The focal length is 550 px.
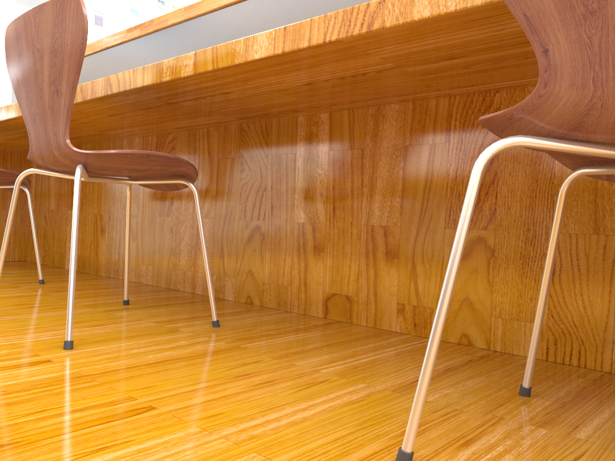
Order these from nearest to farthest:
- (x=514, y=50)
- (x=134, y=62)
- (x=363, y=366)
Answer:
(x=514, y=50) < (x=363, y=366) < (x=134, y=62)

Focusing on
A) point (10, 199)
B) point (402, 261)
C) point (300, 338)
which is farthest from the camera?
point (10, 199)

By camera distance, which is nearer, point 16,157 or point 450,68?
point 450,68

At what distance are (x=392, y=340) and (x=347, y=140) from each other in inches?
20.9

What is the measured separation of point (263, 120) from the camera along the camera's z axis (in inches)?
64.9

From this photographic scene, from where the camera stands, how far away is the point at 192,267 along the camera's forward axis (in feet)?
6.15

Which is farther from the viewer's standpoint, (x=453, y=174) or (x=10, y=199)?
(x=10, y=199)

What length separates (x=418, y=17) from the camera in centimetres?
80

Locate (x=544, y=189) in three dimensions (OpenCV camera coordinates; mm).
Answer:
(478, -84, 1113)

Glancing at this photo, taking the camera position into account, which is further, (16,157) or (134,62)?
(16,157)

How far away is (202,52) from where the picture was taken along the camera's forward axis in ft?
3.70

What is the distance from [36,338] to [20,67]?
1.95ft

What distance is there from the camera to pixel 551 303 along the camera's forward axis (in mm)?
1099

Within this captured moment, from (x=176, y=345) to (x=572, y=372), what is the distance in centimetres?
76

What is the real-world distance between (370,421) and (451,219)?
0.64 meters

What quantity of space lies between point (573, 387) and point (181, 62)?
983 millimetres

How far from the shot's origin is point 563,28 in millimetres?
523

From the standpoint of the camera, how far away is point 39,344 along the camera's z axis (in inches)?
42.0

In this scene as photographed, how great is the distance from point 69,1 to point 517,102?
3.02 feet

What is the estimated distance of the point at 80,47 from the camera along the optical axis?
1.06m

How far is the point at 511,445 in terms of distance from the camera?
665mm

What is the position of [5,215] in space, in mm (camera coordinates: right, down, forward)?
(-1491, -76, 2701)

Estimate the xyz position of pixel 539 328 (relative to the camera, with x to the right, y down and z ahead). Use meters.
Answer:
(0.35, 0.15, 0.84)
